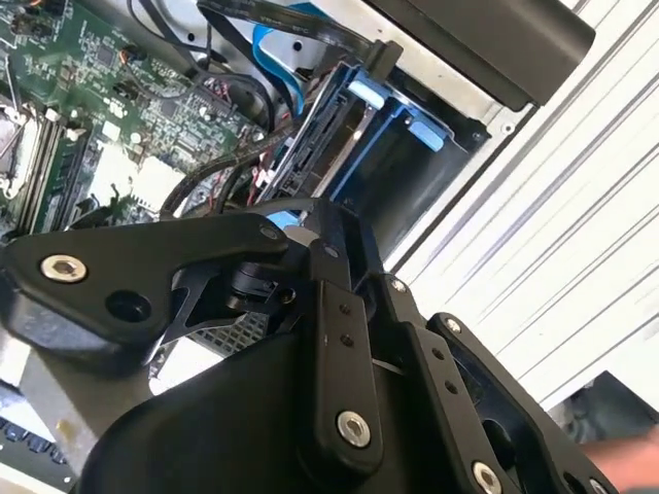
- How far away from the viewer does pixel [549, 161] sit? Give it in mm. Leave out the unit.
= 321
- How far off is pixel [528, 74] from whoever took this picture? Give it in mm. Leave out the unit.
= 147
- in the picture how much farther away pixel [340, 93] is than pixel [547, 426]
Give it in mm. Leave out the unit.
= 87
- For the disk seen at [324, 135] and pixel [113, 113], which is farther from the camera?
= pixel [113, 113]
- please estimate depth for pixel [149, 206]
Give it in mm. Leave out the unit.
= 358
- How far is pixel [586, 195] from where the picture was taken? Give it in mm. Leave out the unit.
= 328
